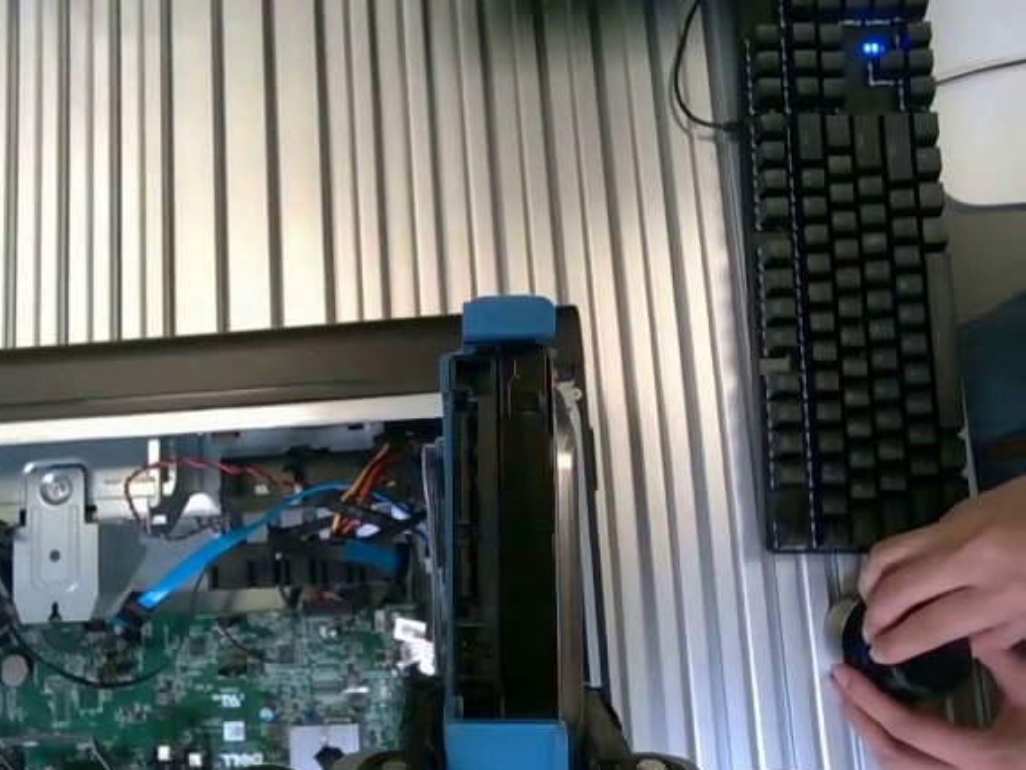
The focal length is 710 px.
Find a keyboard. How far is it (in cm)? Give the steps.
Location: (859, 386)
Edges: (753, 279), (948, 267)
Size in the image = sqrt((948 - 753)^2 + (279 - 267)^2) = 195 px
Real size ≈ 12.1 cm
Depth = focal length * real size / size in the image = 710 * 12.1 / 195 = 44.1 cm
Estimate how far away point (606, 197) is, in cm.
50.1
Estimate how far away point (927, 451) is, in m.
0.441
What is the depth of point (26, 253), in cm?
52.3
